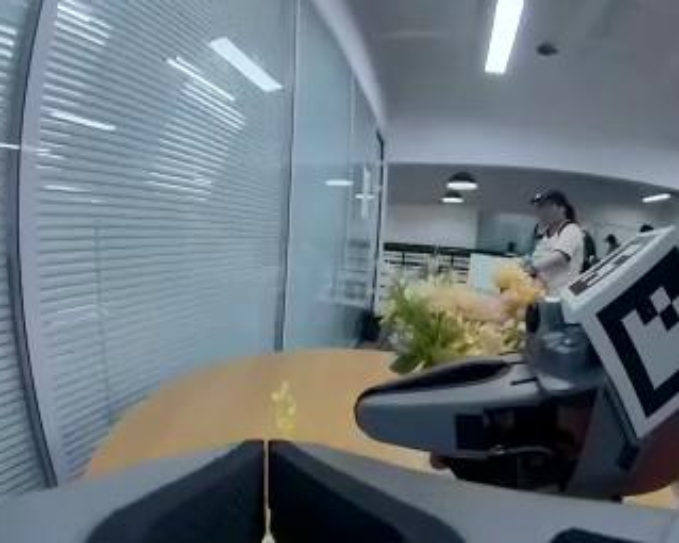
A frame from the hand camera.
- In terms of distance to the camera, which is greater: point (286, 88) or point (450, 139)?
- Point (450, 139), it's more distant.
- In terms of distance to the camera, which is greater: point (267, 37) or point (507, 52)?
- Point (507, 52), it's more distant.
- In terms of distance to the camera, which is greater: point (186, 363) or point (382, 186)?
- Point (382, 186), it's more distant.
- If I'm looking through this camera, how far away is point (1, 309)?
- 0.35 meters, roughly.
